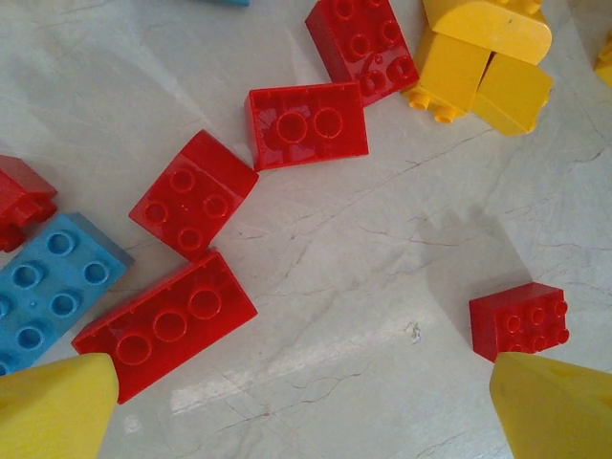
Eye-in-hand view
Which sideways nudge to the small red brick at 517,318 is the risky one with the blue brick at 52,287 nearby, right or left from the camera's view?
Left
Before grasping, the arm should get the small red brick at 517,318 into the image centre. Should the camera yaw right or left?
Right
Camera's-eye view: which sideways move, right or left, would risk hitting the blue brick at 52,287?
Left
